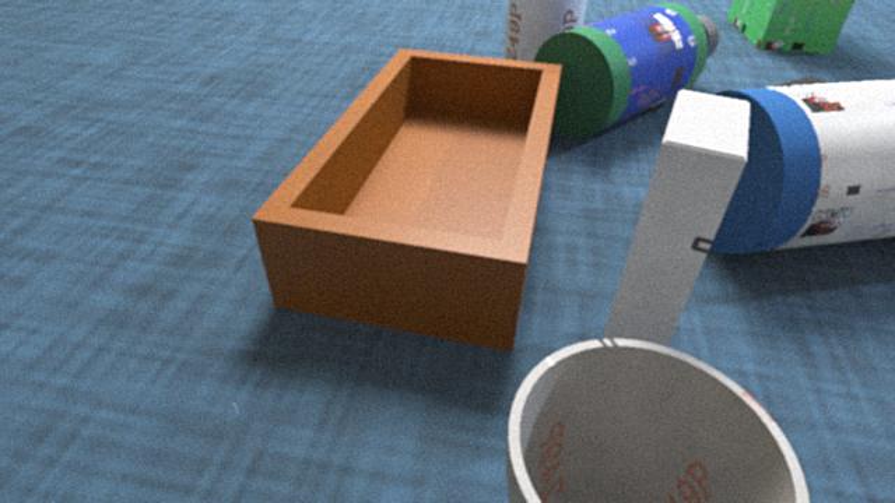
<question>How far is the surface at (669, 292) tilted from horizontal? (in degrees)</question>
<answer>~90 deg</answer>
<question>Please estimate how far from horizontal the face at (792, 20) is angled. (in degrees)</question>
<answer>~90 deg</answer>
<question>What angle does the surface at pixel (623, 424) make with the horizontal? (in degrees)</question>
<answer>~80 deg</answer>
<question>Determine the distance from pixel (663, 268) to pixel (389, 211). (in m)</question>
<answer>~0.13m</answer>
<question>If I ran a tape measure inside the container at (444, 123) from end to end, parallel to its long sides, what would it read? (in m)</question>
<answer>~0.15m</answer>
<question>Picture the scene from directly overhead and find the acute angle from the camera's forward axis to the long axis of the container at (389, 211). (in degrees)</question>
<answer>~12 deg</answer>
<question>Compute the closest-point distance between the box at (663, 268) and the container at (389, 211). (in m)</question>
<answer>~0.03m</answer>
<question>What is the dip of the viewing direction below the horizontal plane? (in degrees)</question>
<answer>~39 deg</answer>
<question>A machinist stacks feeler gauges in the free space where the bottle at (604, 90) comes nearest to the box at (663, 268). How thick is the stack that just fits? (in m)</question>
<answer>~0.13m</answer>
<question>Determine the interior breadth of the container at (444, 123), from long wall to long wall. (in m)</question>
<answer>~0.07m</answer>
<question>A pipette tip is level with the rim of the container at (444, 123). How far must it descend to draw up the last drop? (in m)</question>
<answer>~0.03m</answer>
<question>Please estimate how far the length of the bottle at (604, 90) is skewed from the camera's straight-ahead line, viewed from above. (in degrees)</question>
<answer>~48 deg</answer>
